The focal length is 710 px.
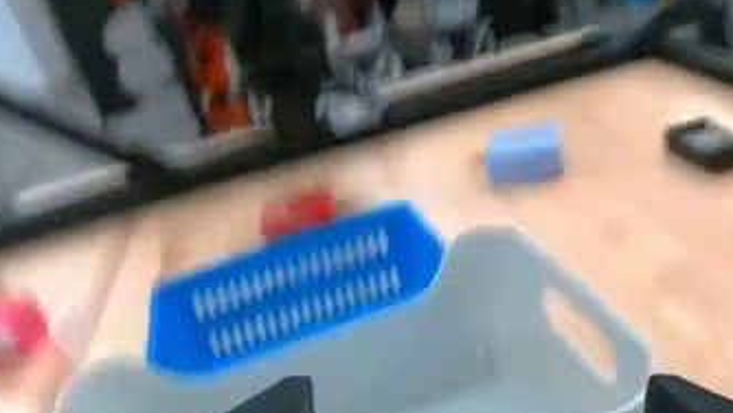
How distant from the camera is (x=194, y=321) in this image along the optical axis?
15.62 inches

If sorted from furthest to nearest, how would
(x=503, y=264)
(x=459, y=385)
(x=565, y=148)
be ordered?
(x=565, y=148) > (x=459, y=385) > (x=503, y=264)

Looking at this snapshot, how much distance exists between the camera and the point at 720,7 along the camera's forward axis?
0.71 meters

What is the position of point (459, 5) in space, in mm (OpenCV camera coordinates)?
(286, -601, 2199)

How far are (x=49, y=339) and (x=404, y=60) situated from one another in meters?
1.92

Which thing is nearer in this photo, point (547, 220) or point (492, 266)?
point (492, 266)

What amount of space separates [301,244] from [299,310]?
0.04 meters

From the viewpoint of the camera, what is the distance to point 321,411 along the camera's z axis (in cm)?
31.2

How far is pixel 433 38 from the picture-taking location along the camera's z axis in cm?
225.9

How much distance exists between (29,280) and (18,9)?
457.8 centimetres

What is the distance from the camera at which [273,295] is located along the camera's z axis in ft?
1.33

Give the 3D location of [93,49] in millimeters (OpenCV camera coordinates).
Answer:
(-1435, -816, 3925)

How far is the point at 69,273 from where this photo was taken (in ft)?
1.99

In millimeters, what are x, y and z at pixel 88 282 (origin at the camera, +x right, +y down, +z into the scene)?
(-222, 62, 576)

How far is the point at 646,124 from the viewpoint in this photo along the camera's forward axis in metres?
0.56

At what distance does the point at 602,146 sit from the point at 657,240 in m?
0.16

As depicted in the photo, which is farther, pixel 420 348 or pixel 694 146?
pixel 694 146

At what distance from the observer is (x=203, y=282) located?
1.307ft

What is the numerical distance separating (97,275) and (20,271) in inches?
4.26

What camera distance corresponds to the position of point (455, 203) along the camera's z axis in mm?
526

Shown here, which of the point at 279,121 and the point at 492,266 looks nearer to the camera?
the point at 492,266

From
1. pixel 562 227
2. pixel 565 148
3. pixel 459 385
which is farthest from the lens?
pixel 565 148

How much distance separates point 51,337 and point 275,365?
27.1cm
